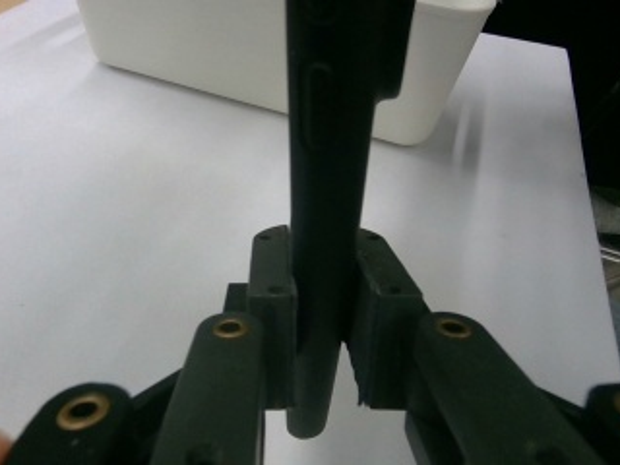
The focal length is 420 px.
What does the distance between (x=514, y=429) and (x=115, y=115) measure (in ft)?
0.999

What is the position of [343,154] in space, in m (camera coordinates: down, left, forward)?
(-0.013, -0.005, 0.069)

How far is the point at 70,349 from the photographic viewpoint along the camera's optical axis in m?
0.174

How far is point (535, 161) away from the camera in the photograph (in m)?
0.313

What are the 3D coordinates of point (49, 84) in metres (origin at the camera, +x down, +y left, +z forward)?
(-0.112, 0.196, 0.302)

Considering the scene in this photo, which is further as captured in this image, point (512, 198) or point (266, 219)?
point (512, 198)

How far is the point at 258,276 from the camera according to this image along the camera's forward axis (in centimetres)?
8.3

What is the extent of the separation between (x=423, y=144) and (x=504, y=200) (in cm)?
6.8

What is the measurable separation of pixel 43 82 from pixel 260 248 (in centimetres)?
30.3

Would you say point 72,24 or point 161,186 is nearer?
point 161,186

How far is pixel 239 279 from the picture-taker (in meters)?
0.210

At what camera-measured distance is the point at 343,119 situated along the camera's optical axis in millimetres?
65

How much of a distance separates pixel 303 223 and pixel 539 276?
20.9 centimetres

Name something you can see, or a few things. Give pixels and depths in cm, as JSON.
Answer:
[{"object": "phone", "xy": [326, 146], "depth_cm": 6.7}, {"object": "bin", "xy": [258, 49], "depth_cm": 26.8}]

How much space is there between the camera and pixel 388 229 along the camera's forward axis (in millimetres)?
248

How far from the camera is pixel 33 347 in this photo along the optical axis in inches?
6.76

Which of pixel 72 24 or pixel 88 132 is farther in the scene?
pixel 72 24

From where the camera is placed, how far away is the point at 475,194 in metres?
0.279
